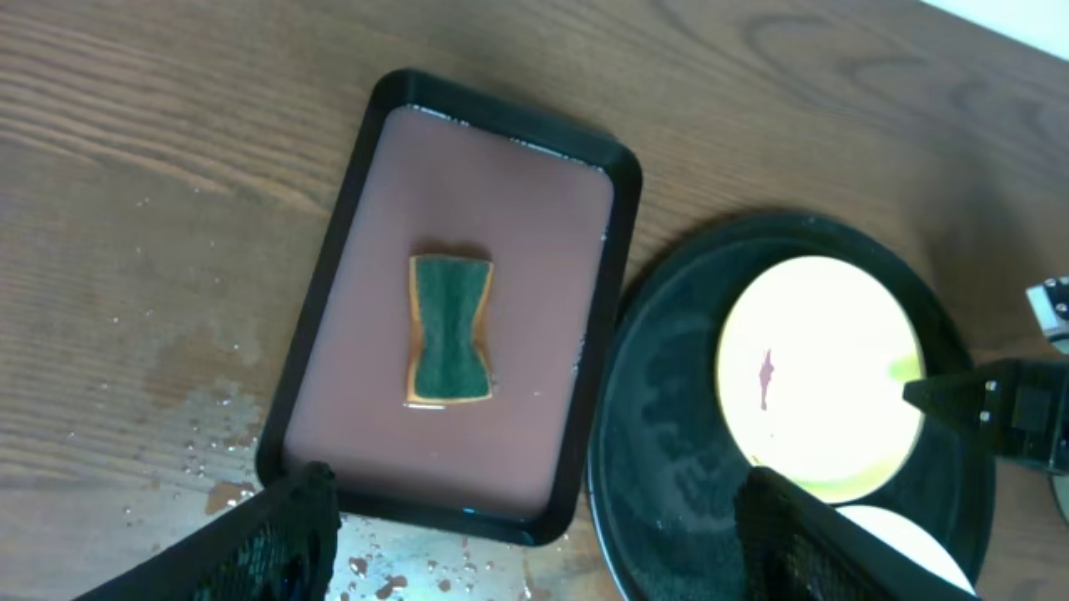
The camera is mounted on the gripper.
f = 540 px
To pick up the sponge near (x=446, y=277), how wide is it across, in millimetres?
46 millimetres
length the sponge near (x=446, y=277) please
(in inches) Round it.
4 inches
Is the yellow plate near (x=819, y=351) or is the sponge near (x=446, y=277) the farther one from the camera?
the yellow plate
